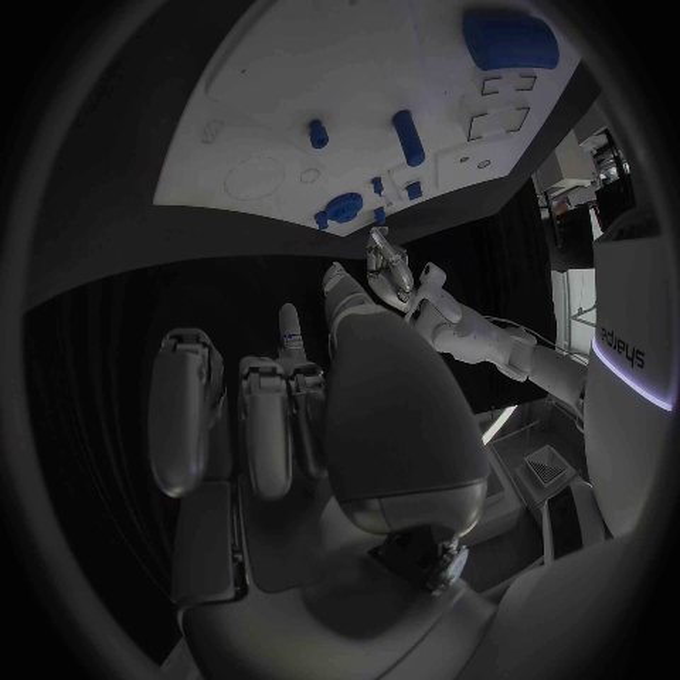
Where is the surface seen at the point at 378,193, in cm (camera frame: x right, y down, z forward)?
(6.1, -16.4, 23.5)

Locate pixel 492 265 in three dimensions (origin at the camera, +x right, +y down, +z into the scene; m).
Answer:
(1.173, -0.440, 1.102)

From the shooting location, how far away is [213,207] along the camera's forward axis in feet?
0.547

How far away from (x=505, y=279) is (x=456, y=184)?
1332 millimetres

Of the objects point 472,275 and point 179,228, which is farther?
point 472,275

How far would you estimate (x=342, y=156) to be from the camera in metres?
0.150

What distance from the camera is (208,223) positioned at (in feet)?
0.625

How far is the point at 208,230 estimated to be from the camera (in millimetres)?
204

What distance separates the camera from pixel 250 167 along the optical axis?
140mm

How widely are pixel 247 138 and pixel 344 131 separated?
0.257ft

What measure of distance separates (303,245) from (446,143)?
0.339 metres

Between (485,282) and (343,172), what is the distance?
4.901ft

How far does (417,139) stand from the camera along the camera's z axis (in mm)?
109

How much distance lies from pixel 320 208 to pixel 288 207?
0.188 feet

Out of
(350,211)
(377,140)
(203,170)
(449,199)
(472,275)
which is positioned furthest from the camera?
(472,275)

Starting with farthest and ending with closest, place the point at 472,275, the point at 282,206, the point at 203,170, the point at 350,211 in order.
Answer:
the point at 472,275 → the point at 350,211 → the point at 282,206 → the point at 203,170

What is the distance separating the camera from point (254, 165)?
5.47 inches

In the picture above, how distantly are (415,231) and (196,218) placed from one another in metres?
0.642

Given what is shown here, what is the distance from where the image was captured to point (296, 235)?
0.352 m

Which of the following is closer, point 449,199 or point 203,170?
point 203,170

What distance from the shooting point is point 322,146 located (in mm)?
113

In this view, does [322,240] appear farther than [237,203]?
Yes

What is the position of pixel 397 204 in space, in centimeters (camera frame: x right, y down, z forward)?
(12.3, -21.4, 33.2)
